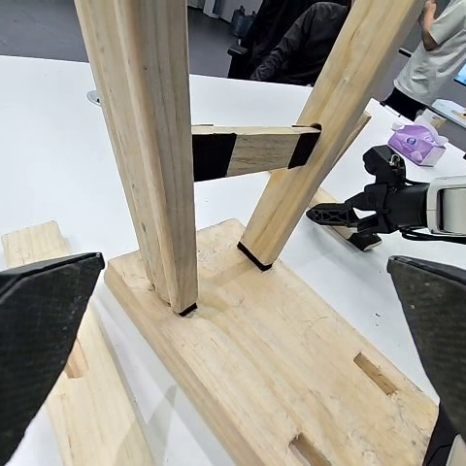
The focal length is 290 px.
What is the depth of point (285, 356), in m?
0.205
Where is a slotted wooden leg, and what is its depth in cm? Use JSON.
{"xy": [376, 28], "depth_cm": 17.3}
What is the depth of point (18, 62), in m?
0.409
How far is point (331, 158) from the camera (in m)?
0.211
